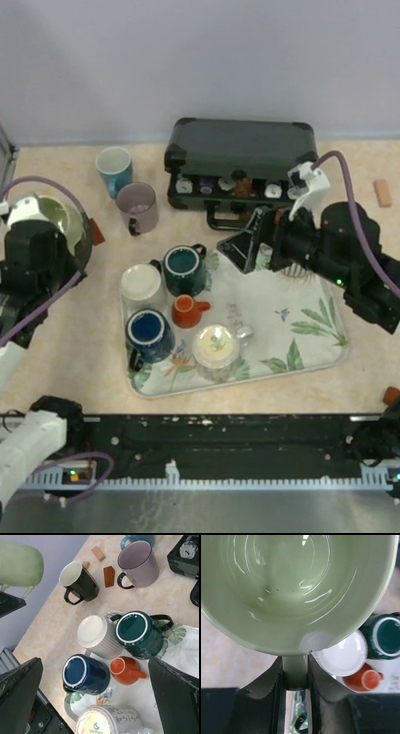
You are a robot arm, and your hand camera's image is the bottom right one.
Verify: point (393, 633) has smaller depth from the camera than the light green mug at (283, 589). no
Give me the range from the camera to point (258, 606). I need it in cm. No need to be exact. about 12 cm
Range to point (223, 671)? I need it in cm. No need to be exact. about 34 cm
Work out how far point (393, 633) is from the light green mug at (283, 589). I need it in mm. about 259 mm
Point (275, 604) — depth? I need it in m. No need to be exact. about 0.12 m
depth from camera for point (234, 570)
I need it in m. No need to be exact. about 0.11 m
